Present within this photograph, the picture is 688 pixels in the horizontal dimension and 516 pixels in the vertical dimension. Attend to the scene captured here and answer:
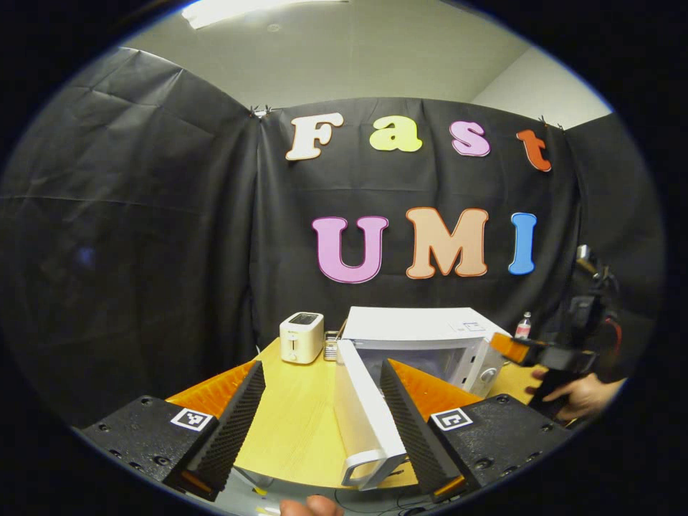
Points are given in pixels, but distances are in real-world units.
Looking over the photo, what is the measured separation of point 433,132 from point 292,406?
127.6cm

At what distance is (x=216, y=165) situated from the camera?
75.5cm

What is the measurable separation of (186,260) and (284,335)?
43.0cm

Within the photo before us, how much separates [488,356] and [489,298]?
50.6 centimetres

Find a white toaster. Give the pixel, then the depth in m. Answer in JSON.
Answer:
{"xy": [302, 337], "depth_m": 0.661}

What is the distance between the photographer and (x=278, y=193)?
3.235ft

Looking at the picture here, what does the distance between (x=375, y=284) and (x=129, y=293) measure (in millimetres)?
862

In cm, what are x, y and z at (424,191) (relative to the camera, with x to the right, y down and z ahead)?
(33.9, -31.1, 87.6)

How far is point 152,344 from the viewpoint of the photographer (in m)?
0.443

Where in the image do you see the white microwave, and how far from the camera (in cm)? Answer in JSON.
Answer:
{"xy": [418, 333], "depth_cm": 47.0}

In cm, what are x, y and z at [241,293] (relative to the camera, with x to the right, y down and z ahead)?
(-44.9, 17.8, 92.9)

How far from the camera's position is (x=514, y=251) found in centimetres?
79.4

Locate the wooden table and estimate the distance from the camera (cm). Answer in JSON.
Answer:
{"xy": [289, 430], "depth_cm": 36.5}

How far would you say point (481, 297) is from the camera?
0.818m

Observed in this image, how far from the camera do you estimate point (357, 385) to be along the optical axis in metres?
0.289

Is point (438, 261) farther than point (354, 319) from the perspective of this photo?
Yes

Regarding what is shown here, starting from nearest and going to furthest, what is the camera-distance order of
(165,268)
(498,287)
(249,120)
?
(165,268) < (498,287) < (249,120)

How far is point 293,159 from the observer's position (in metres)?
0.996

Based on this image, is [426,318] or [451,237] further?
[451,237]

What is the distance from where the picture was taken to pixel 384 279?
2.959 feet
